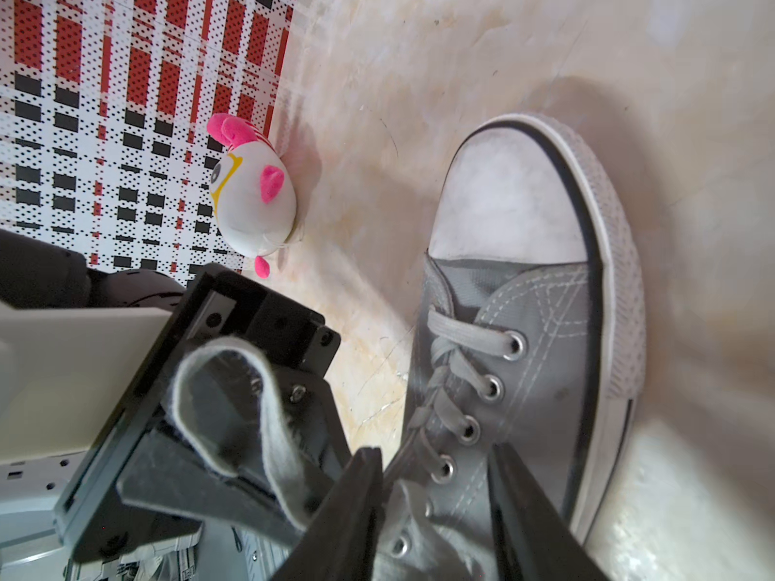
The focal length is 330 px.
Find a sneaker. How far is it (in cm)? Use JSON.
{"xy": [529, 356], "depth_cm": 10.5}
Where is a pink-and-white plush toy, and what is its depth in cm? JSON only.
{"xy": [251, 184], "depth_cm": 34.2}
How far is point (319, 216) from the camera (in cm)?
34.3
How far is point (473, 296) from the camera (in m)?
0.117
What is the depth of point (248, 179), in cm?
34.2
